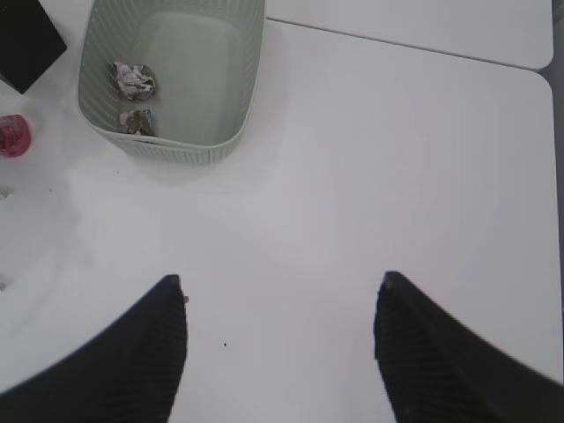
- tool-frame planar gripper move to the basket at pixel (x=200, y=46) (millimeters): left: 82 / up: 22
- end effector to the basket axial (millimeters): 428
